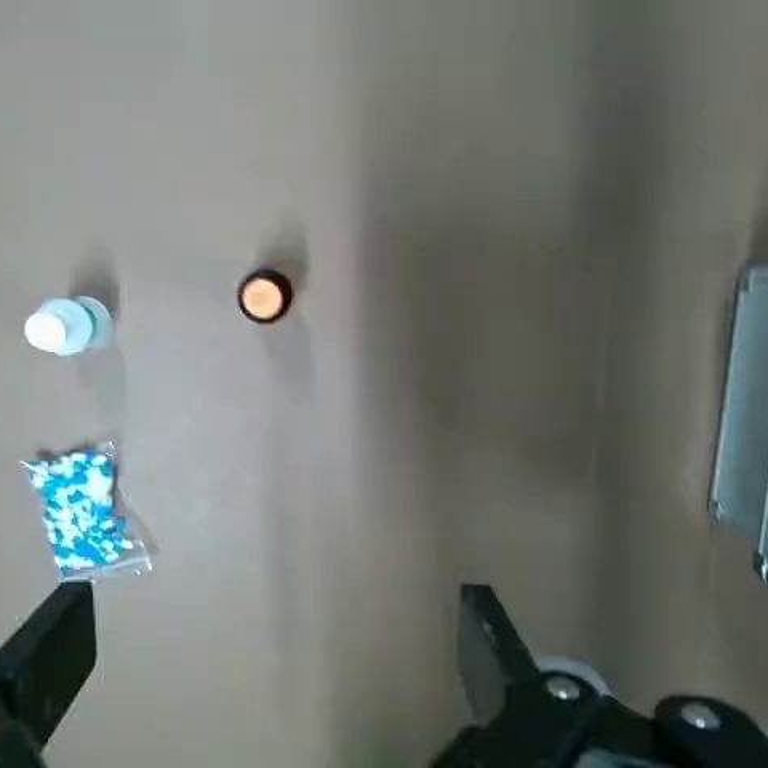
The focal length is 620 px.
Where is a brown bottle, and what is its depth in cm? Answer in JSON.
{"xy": [264, 295], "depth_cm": 47.9}
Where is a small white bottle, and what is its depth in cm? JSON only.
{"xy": [68, 325], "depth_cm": 49.1}
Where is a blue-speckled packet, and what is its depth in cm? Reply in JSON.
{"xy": [80, 508], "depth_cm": 59.5}
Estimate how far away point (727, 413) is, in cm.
59.1
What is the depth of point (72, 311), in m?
0.502
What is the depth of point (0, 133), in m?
0.540
